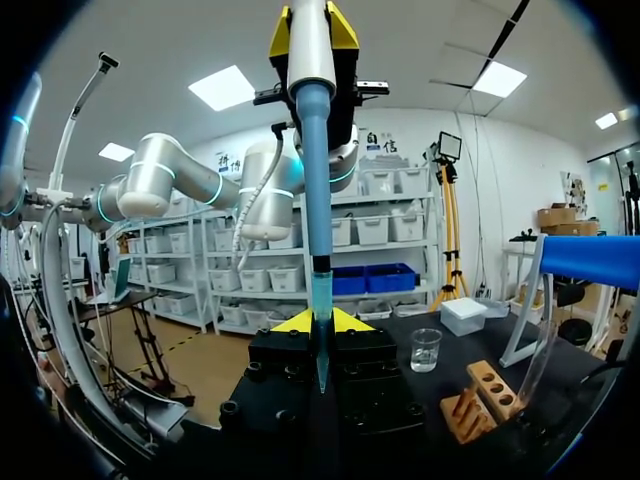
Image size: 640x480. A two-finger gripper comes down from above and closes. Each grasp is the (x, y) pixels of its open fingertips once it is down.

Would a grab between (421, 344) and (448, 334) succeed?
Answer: No

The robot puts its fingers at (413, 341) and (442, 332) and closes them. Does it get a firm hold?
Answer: No

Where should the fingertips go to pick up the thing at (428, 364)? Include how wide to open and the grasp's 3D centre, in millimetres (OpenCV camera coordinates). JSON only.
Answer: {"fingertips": [[405, 346], [444, 347]], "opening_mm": 88, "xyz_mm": [211, 238, 360]}

